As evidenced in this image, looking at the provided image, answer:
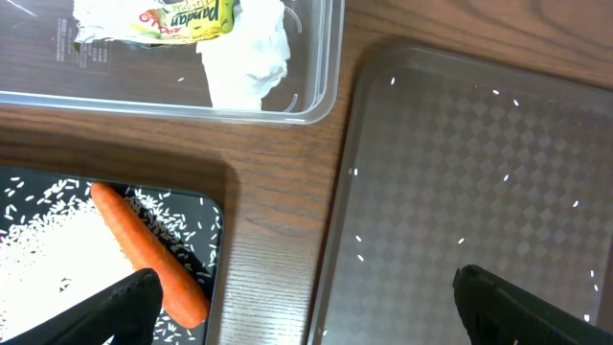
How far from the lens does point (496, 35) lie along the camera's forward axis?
0.292 metres

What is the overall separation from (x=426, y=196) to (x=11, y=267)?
0.360 meters

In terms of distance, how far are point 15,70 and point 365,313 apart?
0.363 metres

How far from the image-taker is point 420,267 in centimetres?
28.8

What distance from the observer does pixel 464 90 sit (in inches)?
11.32

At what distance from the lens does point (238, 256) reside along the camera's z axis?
0.276 m

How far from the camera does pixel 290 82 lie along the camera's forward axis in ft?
0.901

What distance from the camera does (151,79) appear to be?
0.862 feet

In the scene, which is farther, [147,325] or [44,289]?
[44,289]

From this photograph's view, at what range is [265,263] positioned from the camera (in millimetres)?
278

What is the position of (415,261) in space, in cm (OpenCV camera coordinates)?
(9.8, 8.2, 28.8)

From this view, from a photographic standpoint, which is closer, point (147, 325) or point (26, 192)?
point (147, 325)

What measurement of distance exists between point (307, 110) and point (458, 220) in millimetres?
173

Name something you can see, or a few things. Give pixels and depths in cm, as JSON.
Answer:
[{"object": "tub", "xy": [316, 105], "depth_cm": 27.7}]

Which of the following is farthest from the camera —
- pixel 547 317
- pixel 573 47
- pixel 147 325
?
pixel 573 47

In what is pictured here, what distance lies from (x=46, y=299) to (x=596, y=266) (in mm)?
506

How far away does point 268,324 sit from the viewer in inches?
11.03

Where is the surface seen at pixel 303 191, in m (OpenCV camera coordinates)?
(-0.005, 0.016, 0.280)
